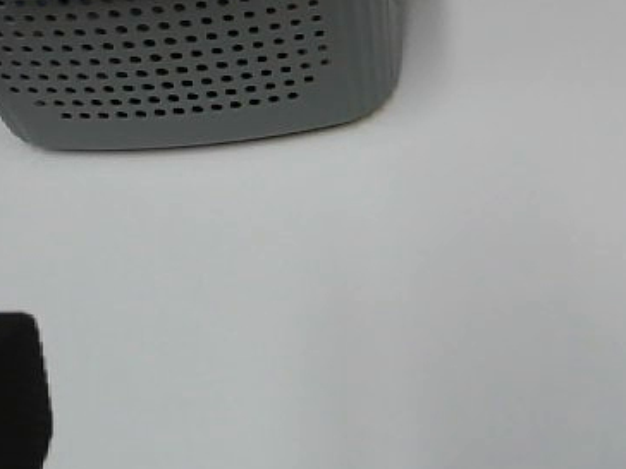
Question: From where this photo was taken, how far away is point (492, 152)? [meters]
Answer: ~0.456 m.

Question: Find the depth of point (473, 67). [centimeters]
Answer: ~49.4 cm.

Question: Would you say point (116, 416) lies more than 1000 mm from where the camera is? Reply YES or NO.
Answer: NO.

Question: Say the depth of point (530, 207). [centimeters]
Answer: ~43.2 cm.

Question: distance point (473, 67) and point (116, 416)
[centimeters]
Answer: ~27.3 cm.

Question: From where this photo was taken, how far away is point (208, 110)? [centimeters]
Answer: ~45.8 cm.

